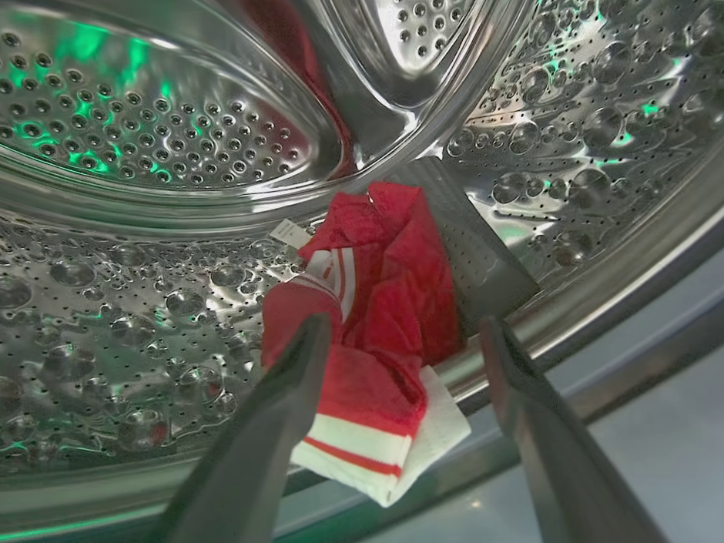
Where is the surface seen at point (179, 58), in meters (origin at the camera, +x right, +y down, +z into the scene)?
(-0.118, -0.139, 0.252)

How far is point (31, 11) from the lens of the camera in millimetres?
207

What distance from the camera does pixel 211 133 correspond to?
0.289 metres

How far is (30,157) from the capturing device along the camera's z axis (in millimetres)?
254

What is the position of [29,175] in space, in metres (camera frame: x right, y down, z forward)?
(-0.212, -0.061, 0.257)

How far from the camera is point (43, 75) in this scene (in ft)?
0.758

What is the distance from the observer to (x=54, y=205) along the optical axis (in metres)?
0.269

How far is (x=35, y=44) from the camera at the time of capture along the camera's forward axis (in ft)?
0.717

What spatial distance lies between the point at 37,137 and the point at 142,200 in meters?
0.070

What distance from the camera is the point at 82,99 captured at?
24.8 cm

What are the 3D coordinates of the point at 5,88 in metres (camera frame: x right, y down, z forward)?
(-0.203, -0.104, 0.224)

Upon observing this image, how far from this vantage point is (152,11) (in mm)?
226

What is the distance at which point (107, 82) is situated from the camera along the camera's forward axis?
0.248 m
